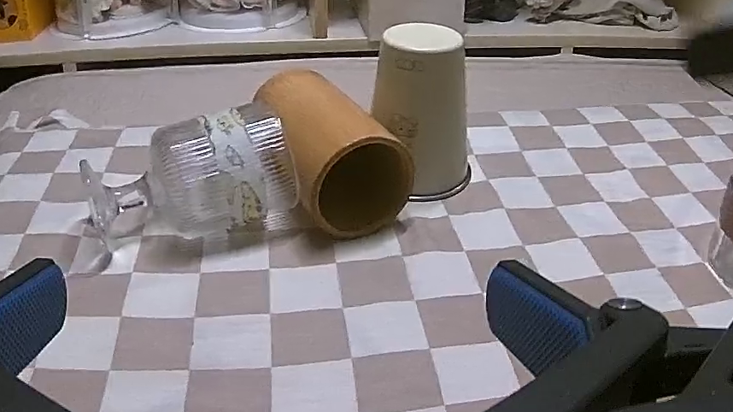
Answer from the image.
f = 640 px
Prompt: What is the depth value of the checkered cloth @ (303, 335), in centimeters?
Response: approximately 31.8 cm

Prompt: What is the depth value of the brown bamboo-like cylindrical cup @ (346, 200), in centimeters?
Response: approximately 40.6 cm

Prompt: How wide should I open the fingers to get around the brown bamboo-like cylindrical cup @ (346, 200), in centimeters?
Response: approximately 5.8 cm

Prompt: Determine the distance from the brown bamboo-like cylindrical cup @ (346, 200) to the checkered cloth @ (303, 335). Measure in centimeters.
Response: approximately 11.1 cm

